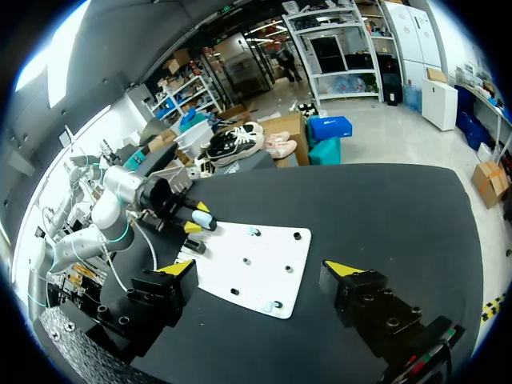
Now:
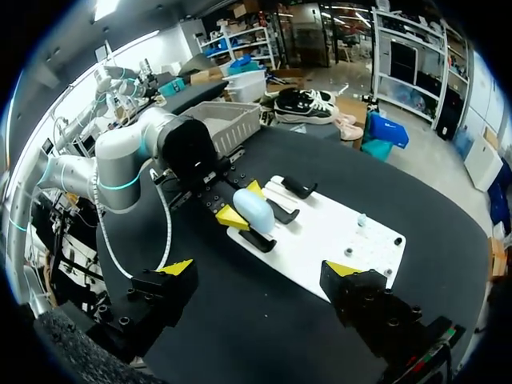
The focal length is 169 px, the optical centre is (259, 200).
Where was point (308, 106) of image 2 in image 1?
[233, 144]
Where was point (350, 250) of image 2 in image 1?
[247, 259]
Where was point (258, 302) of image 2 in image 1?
[195, 315]
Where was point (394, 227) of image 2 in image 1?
[297, 224]
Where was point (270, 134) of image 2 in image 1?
[198, 186]
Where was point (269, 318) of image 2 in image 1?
[203, 325]
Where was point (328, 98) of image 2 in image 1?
[251, 128]
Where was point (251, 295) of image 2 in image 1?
[191, 310]
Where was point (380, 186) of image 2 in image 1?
[282, 192]
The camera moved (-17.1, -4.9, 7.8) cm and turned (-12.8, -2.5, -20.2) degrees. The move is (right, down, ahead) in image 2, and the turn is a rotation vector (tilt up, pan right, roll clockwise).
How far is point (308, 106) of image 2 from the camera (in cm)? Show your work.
Same point in image 1: (233, 144)
Lens distortion: too large to triangulate
Depth by eye ≈ 61.9 cm
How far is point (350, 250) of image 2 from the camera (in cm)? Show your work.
Same point in image 1: (247, 259)
Lens distortion: too large to triangulate
Depth by eye ≈ 22.6 cm
